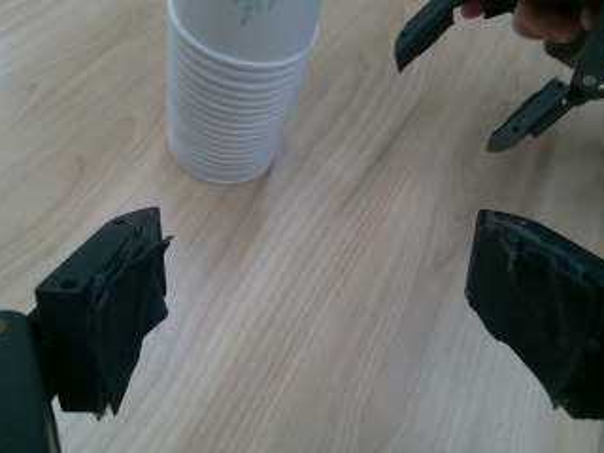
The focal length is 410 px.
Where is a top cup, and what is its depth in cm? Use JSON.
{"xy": [257, 33], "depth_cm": 16.8}
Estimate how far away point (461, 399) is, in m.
0.226
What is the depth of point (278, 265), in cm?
24.1
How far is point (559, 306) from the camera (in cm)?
7.4
